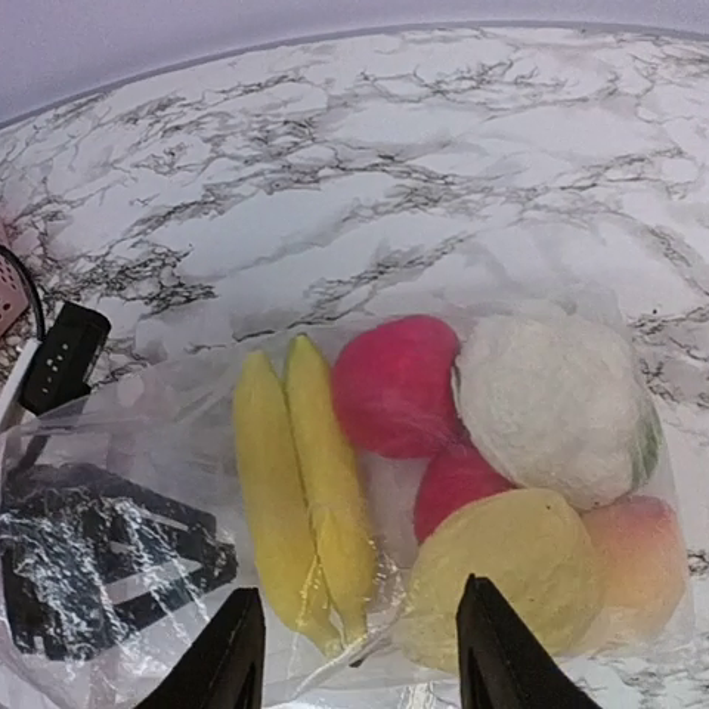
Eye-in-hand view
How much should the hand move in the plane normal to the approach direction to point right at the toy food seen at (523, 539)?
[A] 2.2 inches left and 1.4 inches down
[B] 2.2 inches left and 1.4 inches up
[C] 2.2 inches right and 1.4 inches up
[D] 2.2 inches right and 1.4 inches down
[D]

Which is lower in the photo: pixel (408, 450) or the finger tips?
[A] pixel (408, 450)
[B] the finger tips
[B]

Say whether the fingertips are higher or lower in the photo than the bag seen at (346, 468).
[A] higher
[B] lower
[B]

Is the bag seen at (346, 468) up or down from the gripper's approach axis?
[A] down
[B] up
[A]

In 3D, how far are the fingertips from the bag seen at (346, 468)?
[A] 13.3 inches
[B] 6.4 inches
[B]

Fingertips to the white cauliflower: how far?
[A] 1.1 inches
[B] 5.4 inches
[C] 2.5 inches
[B]

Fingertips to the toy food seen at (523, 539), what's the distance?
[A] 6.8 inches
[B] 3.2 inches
[B]

